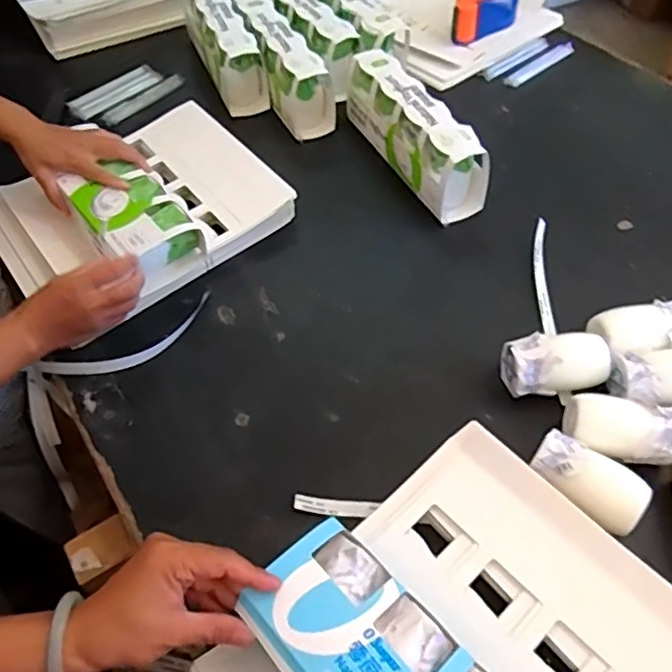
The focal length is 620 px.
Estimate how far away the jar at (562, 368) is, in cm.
63.0
